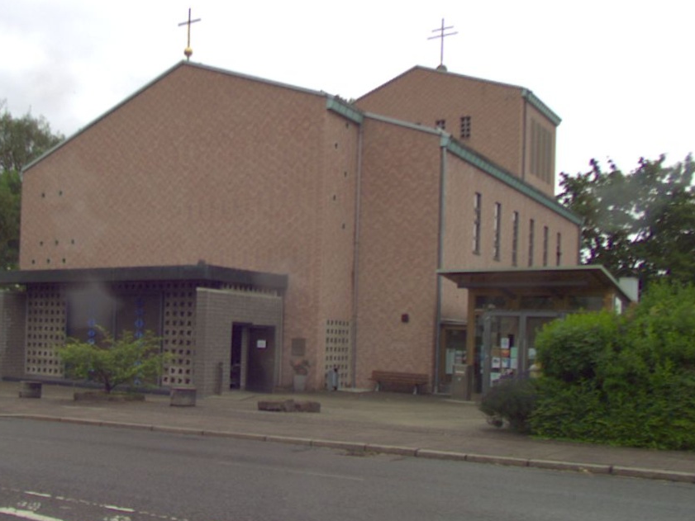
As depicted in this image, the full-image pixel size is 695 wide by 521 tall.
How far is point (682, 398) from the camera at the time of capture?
13.5m

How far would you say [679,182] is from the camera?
59559mm

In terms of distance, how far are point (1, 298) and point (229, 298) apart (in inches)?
371

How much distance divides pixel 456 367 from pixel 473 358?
1.23m

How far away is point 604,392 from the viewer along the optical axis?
14267mm

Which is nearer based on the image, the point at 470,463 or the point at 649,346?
the point at 470,463

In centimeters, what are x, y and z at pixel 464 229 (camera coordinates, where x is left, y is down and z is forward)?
(-405, -107, 3177)

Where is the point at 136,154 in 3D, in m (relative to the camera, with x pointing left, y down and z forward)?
(8.32, -4.13, 32.18)

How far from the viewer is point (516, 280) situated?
26.5 metres

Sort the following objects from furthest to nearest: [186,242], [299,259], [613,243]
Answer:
[613,243]
[186,242]
[299,259]

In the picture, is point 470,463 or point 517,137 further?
point 517,137

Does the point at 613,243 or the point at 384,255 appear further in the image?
the point at 613,243

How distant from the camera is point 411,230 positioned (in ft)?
97.2

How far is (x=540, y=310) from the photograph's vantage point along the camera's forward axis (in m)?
26.2

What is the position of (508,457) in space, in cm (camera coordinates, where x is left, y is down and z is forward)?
(-213, 261, 1182)

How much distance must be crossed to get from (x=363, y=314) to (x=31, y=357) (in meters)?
12.3

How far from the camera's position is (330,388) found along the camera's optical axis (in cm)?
2780

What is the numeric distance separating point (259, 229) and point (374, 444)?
57.1ft

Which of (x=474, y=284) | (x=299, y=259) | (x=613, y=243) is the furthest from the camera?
(x=613, y=243)

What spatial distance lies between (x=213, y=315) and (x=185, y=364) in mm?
2319

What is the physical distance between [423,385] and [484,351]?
2.30m

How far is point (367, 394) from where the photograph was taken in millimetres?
27614

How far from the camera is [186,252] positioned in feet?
101
